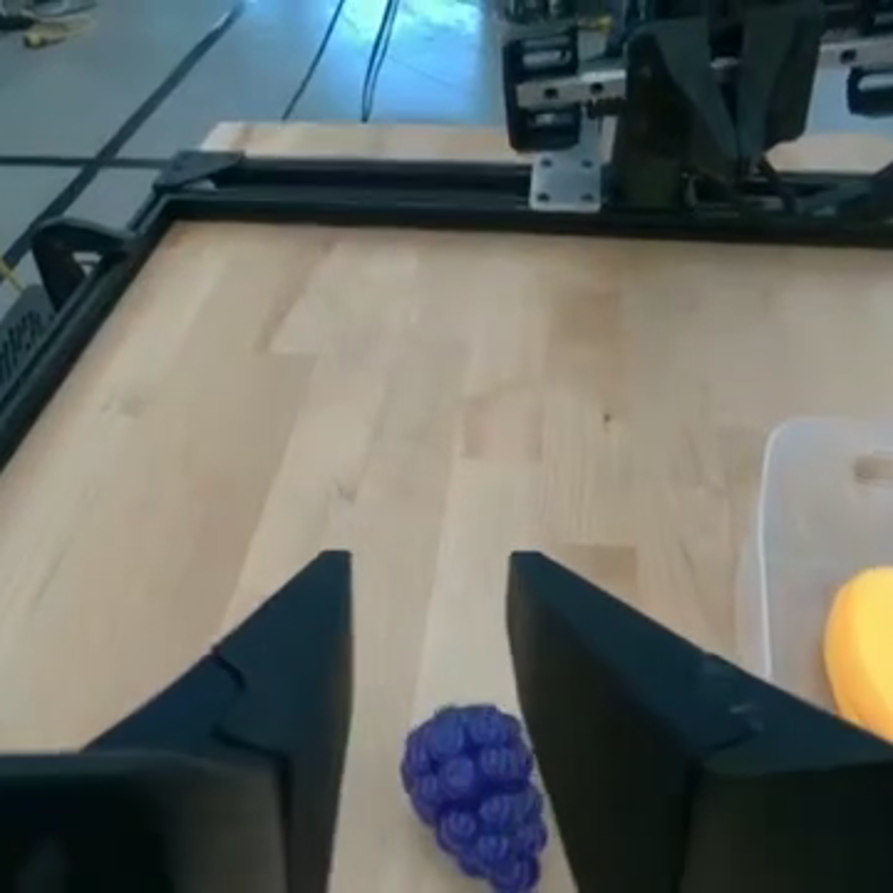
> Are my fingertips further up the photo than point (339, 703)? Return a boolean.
True
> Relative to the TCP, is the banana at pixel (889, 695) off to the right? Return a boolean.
True
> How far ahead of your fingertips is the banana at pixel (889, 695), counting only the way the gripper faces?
15.0cm
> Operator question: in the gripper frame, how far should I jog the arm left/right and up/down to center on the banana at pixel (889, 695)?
Right: 18.4cm / down: 12.9cm
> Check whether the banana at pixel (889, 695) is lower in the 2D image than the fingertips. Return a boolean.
True
